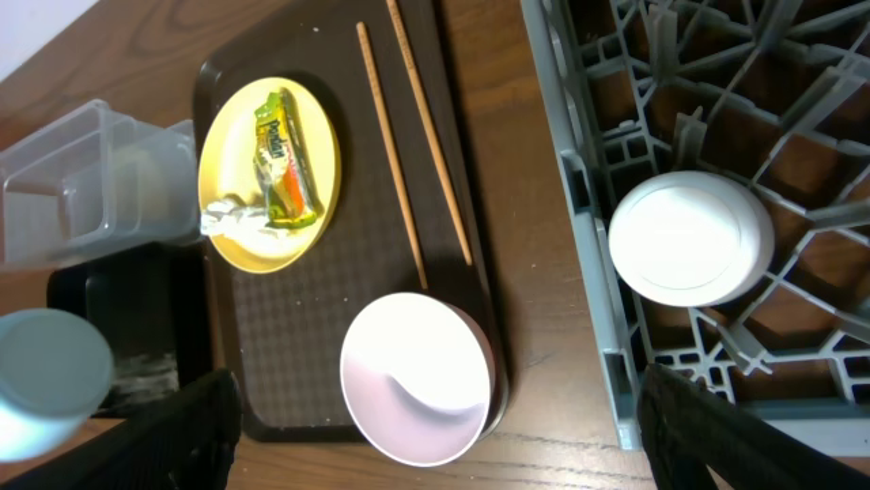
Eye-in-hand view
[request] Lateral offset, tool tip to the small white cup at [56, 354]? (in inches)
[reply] left 11.7in
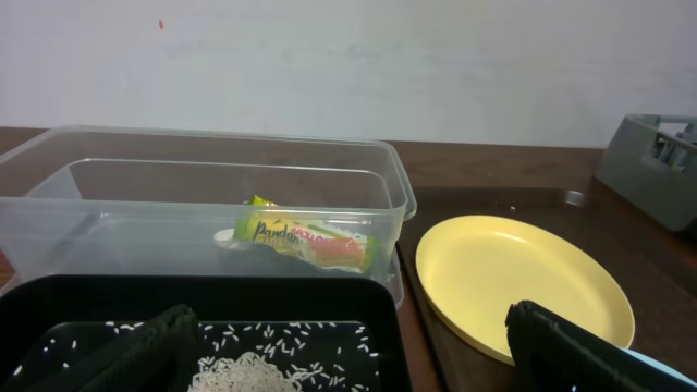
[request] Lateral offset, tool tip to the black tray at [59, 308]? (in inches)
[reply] left 8.4in
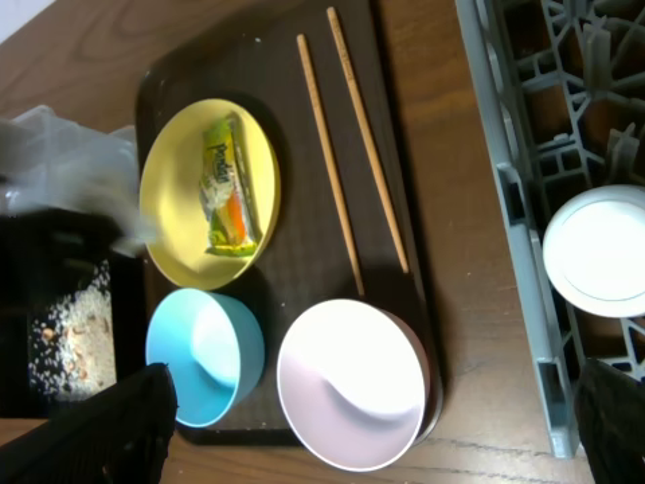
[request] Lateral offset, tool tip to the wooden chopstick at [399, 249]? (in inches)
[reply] right 0.9in
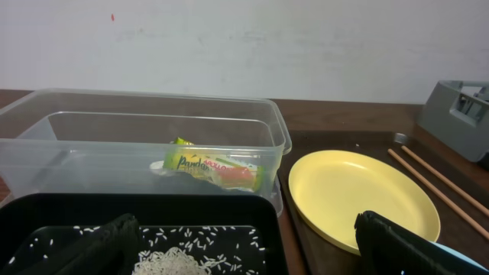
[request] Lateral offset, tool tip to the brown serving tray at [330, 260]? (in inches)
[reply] right 3.5in
